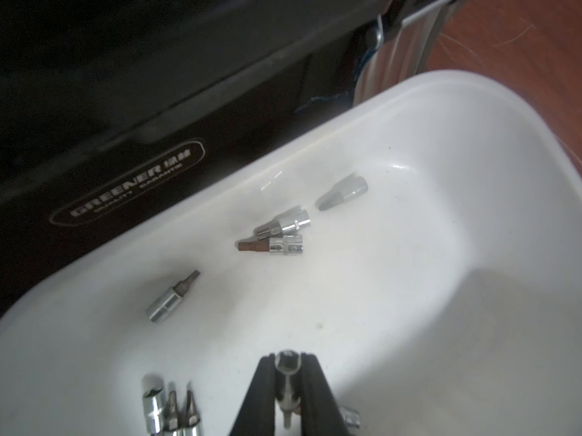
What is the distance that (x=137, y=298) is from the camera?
13.5 centimetres

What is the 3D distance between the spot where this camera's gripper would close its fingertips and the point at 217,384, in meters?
0.073

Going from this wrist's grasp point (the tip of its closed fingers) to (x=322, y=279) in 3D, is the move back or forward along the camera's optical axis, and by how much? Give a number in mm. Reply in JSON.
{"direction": "forward", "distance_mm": 59}

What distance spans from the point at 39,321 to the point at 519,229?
227 millimetres

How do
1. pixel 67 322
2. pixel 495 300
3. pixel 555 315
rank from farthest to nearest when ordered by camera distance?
1. pixel 495 300
2. pixel 555 315
3. pixel 67 322

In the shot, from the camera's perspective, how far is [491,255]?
156 mm

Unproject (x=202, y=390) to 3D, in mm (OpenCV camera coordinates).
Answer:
(-51, 93, 138)

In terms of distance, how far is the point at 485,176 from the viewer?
0.142 metres

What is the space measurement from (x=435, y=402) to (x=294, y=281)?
0.107m

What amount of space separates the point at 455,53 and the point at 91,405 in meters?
0.304

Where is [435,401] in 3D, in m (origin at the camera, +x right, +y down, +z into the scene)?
(0.086, 0.103, 0.144)

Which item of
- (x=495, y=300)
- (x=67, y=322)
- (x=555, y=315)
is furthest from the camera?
(x=495, y=300)

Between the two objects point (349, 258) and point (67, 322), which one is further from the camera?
point (349, 258)

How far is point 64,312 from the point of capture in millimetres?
93

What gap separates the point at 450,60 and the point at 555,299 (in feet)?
0.525

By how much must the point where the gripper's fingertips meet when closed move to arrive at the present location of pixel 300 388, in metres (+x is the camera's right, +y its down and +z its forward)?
(0.003, 0.000, -0.015)

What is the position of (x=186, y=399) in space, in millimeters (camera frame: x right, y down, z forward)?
(-59, 97, 136)

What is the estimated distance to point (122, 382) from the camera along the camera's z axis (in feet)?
0.440

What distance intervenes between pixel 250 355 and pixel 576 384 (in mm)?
158

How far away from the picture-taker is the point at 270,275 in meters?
0.150

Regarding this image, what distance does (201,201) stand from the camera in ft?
0.301

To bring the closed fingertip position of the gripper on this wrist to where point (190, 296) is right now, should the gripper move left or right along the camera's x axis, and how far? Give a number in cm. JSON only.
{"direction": "left", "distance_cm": 5.9}

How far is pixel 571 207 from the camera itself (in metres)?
0.114

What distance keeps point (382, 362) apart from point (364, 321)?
0.99 inches

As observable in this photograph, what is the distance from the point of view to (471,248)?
16.2 cm
